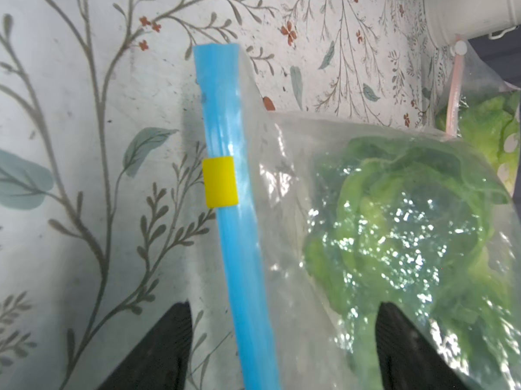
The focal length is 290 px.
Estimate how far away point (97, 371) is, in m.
0.106
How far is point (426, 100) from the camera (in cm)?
39.9
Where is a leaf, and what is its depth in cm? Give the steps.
Location: (152, 137)
Endpoints: (123, 168), (160, 128)
Size in the image = sqrt((160 - 123)^2 + (168 - 128)^2) = 54 px
Physical size: about 2.2 cm
Distance = focal length * physical size / size in the image = 290 * 2.2 / 54 = 11.8 cm
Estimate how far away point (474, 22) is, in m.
0.388
